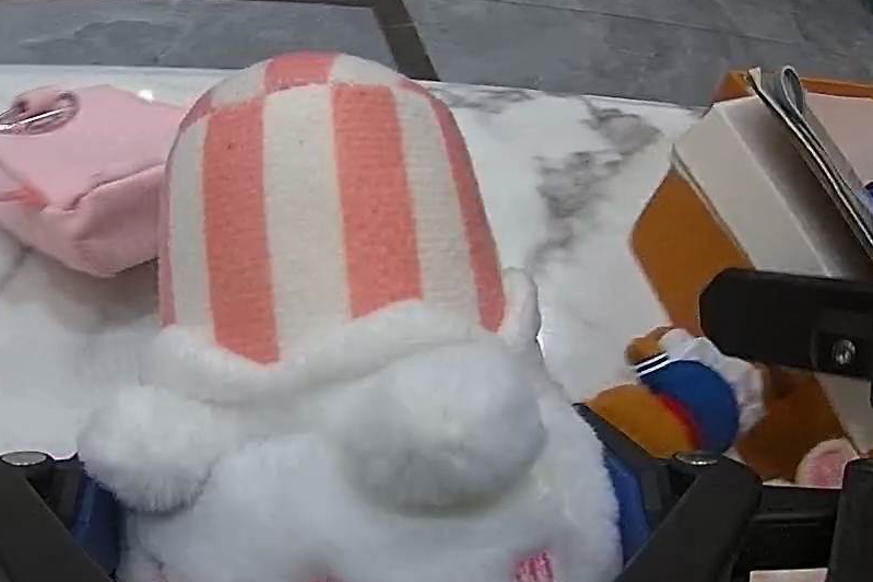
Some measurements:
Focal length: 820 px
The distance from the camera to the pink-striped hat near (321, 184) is 4.2 inches.
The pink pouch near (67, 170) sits 11.6 inches from the camera.
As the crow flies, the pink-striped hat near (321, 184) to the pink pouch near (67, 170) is 8.6 inches.
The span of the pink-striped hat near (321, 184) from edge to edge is 1.8 inches.
